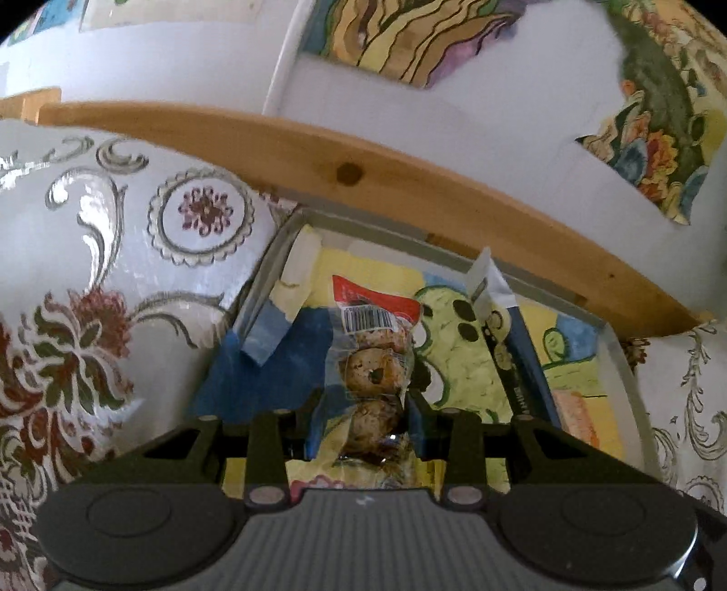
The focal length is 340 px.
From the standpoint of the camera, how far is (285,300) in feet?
0.73

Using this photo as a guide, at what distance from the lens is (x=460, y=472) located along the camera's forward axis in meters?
0.07

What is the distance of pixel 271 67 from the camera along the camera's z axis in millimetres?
244

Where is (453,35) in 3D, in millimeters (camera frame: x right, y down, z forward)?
(80, -259, 223)

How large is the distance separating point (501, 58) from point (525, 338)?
26.9 cm

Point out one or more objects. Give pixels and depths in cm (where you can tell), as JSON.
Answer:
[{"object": "clear cookie bag", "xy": [372, 359]}, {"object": "white wall", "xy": [453, 114], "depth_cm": 27.2}, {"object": "grey-rimmed tray", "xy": [629, 378], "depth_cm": 26.6}, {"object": "wooden rail", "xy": [363, 177], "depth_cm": 25.1}, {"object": "green cartoon creature", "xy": [458, 359], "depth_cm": 25.2}]

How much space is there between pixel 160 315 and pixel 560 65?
1.312 ft

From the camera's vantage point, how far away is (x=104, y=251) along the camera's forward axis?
0.13 metres

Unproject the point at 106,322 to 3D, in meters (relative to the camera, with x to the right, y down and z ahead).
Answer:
(-0.128, 0.004, 0.129)

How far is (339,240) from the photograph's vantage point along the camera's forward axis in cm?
27.7

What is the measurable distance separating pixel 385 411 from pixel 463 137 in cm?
27.1

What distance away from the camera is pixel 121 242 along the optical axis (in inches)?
5.53

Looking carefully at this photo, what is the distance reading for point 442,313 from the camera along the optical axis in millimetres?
278

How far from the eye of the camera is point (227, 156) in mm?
232

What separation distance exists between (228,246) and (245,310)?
0.137 ft

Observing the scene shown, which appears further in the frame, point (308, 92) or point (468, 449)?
point (308, 92)

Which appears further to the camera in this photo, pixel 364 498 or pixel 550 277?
pixel 550 277

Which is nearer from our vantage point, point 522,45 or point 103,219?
point 103,219
